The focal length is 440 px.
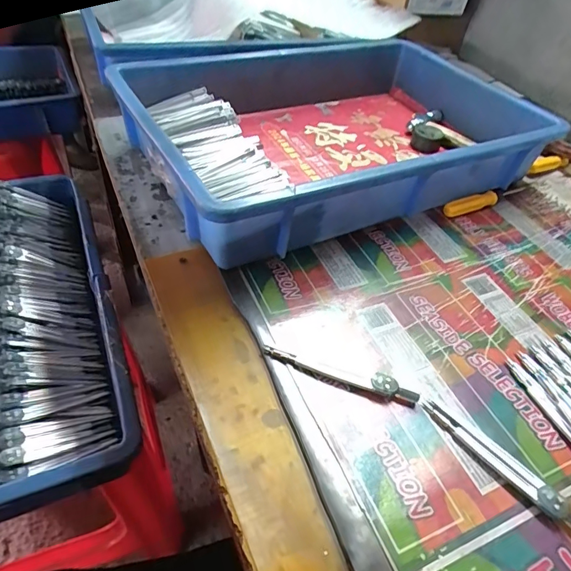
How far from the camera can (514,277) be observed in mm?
412

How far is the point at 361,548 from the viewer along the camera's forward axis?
9.39 inches

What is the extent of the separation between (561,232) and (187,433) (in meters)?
0.771

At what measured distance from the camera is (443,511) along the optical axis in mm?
260

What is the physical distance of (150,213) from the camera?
42.2 centimetres

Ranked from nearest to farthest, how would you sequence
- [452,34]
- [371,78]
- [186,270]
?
[186,270], [371,78], [452,34]

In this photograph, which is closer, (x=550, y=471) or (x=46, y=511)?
(x=550, y=471)

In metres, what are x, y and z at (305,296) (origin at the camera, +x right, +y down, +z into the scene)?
(0.017, 0.009, 0.369)

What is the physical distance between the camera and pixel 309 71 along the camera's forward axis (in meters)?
0.564

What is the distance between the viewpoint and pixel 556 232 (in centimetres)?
47.1

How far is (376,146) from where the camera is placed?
54.6 cm

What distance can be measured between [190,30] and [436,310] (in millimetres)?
538

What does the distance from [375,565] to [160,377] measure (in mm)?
919

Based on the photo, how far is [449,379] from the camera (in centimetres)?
32.8

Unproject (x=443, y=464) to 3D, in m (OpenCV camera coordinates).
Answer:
(0.100, 0.113, 0.282)

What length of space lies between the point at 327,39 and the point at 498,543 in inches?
23.26

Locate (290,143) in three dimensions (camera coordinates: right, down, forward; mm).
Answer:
(6, -172, 531)

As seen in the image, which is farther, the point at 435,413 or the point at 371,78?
the point at 371,78

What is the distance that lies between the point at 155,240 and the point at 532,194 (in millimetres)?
429

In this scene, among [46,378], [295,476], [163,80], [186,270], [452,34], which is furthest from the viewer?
[452,34]

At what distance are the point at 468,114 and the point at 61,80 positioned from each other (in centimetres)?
75.7

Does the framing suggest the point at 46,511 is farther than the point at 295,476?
Yes

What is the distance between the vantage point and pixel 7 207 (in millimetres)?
541
